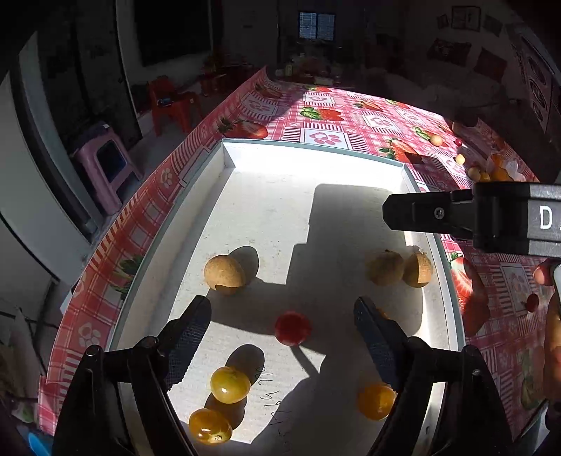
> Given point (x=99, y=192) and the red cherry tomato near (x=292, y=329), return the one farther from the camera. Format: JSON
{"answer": "point (x=99, y=192)"}
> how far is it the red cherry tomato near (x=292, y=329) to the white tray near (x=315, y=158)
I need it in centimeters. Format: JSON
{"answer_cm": 17.3}
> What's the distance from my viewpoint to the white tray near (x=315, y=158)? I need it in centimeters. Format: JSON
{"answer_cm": 21.6}
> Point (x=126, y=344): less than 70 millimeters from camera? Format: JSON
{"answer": false}
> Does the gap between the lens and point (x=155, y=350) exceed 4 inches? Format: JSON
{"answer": false}
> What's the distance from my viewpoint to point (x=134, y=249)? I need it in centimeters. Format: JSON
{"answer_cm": 13.8}
